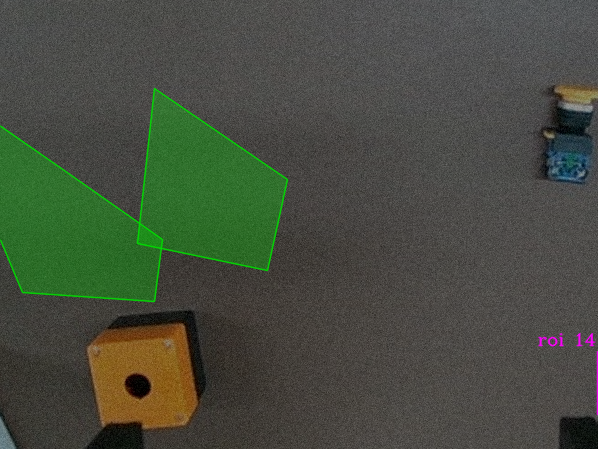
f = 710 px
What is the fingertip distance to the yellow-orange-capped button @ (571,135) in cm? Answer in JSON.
{"result_cm": 45}
